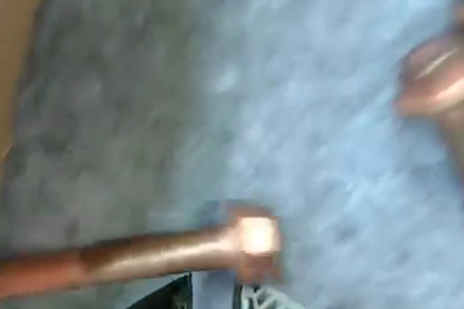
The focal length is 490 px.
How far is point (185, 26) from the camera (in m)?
0.092
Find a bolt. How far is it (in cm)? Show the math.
Pixel: (122, 258)
Edge pixels: (1, 259), (280, 242)
Size in pixels = √((280 - 1)² + (259 - 242)²) = 280 px
Actual size ≈ 6.5 cm
Depth = focal length × actual size / size in pixels = 490 × 6.5 / 280 = 11.4 cm
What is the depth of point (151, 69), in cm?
9.5
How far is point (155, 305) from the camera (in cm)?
11.0
